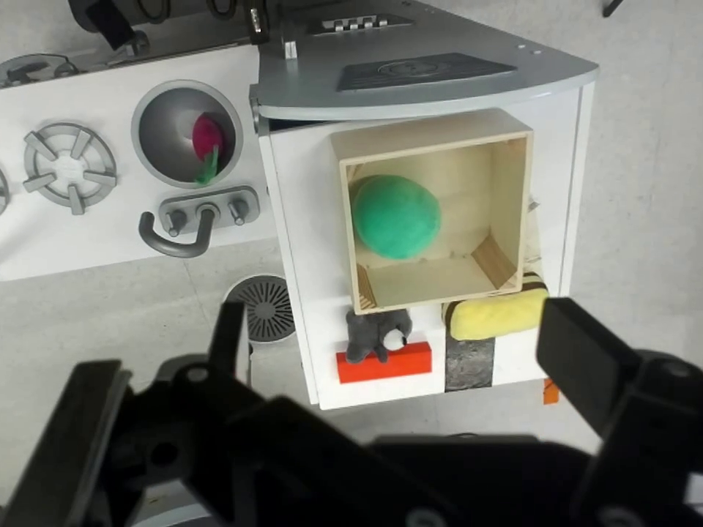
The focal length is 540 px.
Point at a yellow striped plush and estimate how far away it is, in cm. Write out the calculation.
Position in the image: (499, 315)
Opposite edges: (448, 332), (547, 293)
Size in pixels = √((547 − 448)² + (332 − 293)²) = 106 px
True size ≈ 8.8 cm
Depth = focal length × true size ÷ size in pixels = 540 × 8.8 ÷ 106 = 44.8 cm
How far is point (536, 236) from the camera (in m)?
0.468
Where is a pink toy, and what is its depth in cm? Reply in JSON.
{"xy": [207, 135], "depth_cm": 80.1}
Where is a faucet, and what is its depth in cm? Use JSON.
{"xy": [197, 248], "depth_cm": 72.9}
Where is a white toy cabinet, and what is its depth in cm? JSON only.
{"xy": [311, 293], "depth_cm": 48.9}
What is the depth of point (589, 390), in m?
0.135
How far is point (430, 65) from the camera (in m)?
0.435
